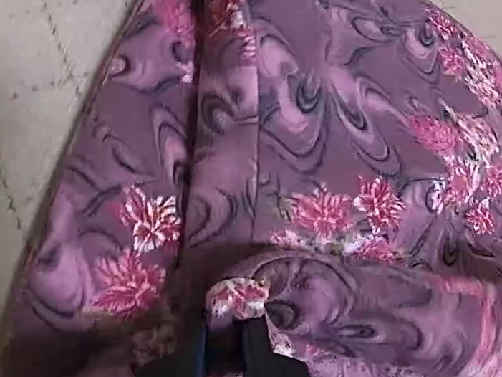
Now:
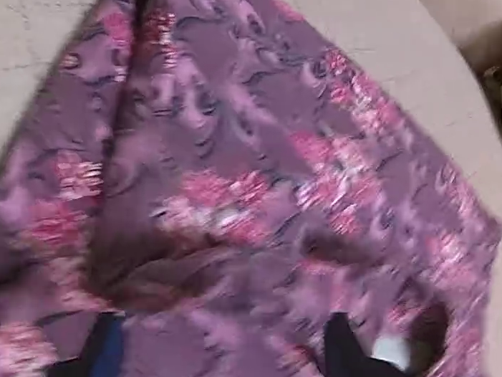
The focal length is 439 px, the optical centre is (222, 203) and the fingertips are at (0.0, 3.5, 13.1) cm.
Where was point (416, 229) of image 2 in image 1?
out of view
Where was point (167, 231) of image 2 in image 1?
[278, 273]
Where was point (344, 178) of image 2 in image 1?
[476, 168]
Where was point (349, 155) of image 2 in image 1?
[477, 139]
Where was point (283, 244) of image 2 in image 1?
[420, 263]
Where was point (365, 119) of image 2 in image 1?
[484, 90]
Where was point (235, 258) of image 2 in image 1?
[352, 281]
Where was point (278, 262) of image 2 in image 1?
[403, 279]
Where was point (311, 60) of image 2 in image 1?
[414, 26]
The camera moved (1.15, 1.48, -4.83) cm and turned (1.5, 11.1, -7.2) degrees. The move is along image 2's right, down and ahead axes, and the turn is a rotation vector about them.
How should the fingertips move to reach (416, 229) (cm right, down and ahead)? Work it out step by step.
In image 1: out of view, so can't triangulate
Estimated depth: about 28.4 cm
Right of the camera: about 13.5 cm
Down from the camera: about 1.8 cm
From the fingertips = (right, down, depth) - fingertips = (13.5, 1.8, 28.4) - (0.0, 3.5, 13.1) = (13.5, -1.7, 15.3) cm
Is that point where the fingertips would close? no
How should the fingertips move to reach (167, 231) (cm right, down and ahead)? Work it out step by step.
In image 1: (278, 273)
Lens distortion: small
Corrected for the turn = (278, 273) rotated by (-1.5, -11.1, 7.2) degrees = (183, 286)
Shift in y = 286 - 231 = 55 px
Pixels from centre = 286 - 203 = 83 px
Depth = (focal length * move down - pixels from centre * move ahead) / shift = (439 * 1.48 - 83 * (-4.83)) / 55 = (649.72 - (-400.89)) / 55 = 1050.61 / 55 = 19.1 cm
Right of the camera = (x - centre x) * depth / focal length = (167 - 222) * 19.1 / 439 = -2.4 cm
Down from the camera = (y - centre y) * depth / focal length = (231 - 203) * 19.1 / 439 = 1.2 cm
From the fingertips = (right, down, depth) - fingertips = (-2.4, 1.2, 19.1) - (0.0, 3.5, 13.1) = (-2.4, -2.3, 6.0) cm
Is that point where the fingertips would close? no
